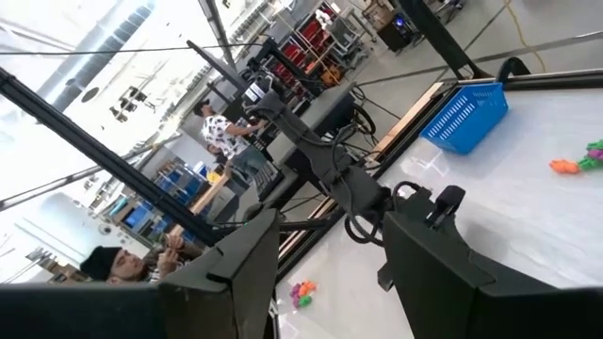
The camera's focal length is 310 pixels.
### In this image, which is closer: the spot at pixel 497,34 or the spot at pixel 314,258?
The spot at pixel 314,258.

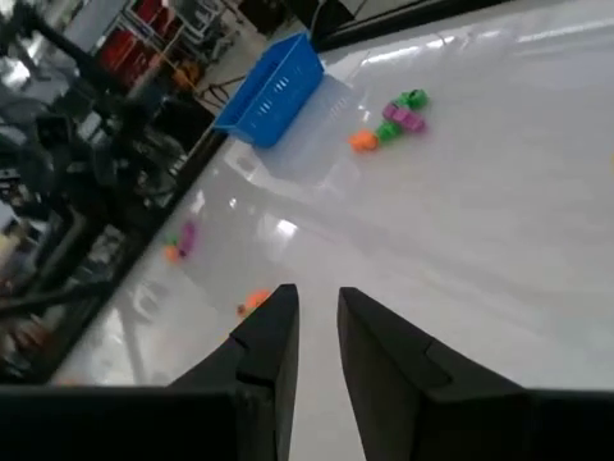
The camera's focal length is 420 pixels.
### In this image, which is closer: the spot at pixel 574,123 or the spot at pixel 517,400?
The spot at pixel 517,400.

